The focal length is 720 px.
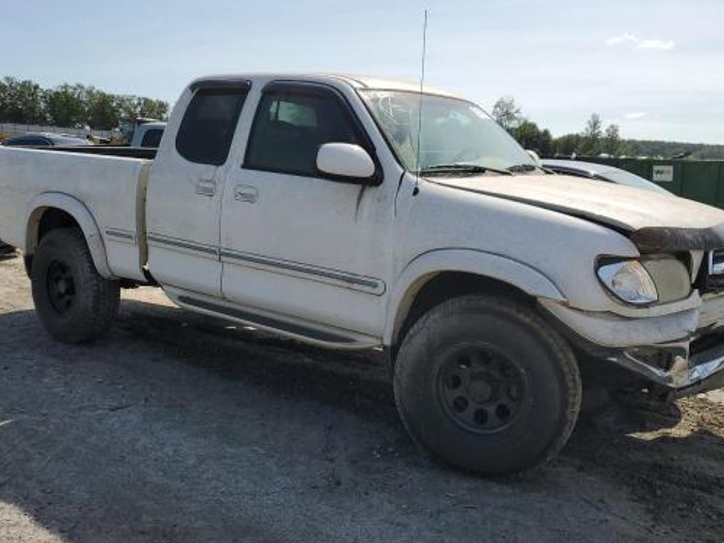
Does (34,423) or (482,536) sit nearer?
(482,536)

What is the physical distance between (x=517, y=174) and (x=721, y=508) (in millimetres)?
2099

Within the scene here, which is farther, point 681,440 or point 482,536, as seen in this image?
point 681,440

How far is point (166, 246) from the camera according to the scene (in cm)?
495

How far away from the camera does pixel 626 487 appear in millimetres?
3587

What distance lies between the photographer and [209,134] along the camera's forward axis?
4799 millimetres

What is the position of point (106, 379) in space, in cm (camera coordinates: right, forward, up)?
(-174, 500, -74)

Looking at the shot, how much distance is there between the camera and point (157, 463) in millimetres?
3757

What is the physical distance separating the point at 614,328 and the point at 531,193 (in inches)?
32.8

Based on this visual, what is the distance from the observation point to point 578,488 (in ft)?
11.7

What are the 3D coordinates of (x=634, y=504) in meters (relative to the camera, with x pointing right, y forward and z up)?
(1.31, 3.43, -1.11)

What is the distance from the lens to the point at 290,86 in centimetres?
446

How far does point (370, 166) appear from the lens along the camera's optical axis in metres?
3.78

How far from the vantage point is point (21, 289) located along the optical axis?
26.0 ft

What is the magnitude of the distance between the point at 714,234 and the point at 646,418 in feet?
5.09

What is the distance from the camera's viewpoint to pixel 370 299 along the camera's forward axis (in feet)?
12.9

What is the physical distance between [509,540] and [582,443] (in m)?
1.21

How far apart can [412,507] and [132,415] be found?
1921 mm

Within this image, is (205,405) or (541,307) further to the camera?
(205,405)

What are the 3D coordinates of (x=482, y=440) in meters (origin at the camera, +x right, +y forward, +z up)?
(0.59, 3.53, -0.83)

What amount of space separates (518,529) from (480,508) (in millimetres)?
221

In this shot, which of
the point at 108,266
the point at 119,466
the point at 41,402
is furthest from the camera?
the point at 108,266

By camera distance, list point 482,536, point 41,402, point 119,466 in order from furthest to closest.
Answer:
point 41,402 → point 119,466 → point 482,536
